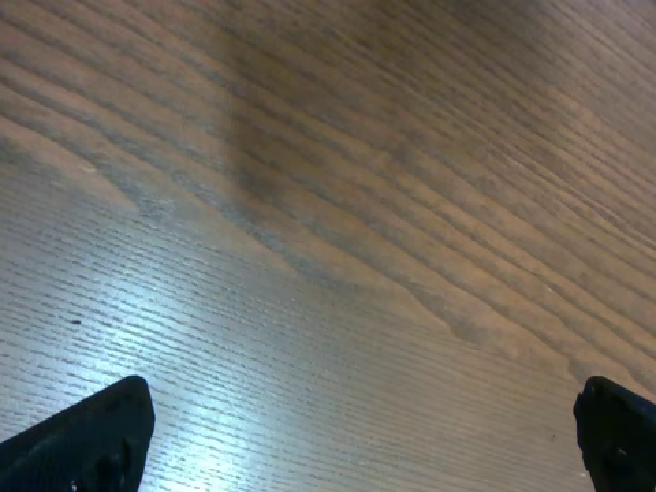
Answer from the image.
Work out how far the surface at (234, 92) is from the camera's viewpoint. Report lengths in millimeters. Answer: About 191 mm.
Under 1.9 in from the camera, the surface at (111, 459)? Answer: no
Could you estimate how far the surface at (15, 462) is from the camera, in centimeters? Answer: About 6.4 cm.
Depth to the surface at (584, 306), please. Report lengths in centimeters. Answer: 24.0 cm from the camera.
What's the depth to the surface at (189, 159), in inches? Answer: Roughly 7.6 in.
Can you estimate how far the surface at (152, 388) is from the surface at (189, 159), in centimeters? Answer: Roughly 10.7 cm in a straight line.
